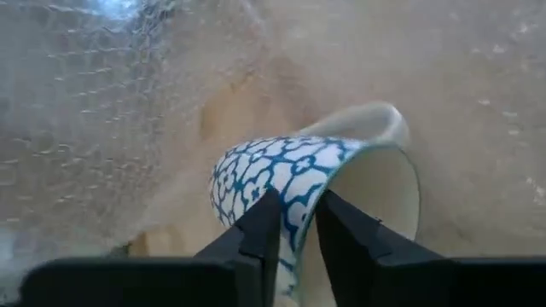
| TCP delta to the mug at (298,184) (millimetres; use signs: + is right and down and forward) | (-2, -15, -13) |
